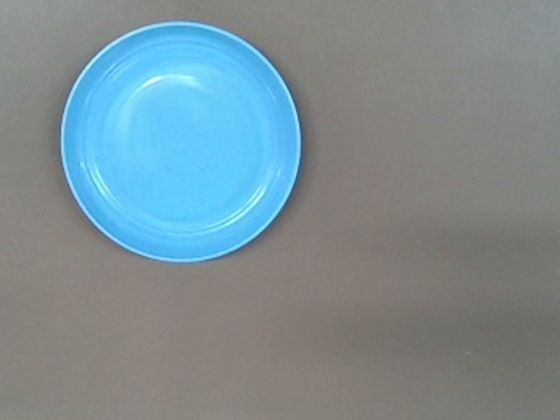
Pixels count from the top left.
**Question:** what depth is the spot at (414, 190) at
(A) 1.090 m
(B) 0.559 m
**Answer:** (B) 0.559 m

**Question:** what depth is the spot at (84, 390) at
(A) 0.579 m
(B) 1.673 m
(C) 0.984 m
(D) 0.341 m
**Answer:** (A) 0.579 m

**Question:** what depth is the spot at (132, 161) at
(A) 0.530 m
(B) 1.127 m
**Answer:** (A) 0.530 m

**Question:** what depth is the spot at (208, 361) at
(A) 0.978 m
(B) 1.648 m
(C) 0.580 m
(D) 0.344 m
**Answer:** (C) 0.580 m

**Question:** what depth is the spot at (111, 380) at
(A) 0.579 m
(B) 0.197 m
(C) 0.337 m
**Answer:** (A) 0.579 m

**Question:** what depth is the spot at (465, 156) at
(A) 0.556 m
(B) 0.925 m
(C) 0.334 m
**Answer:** (A) 0.556 m

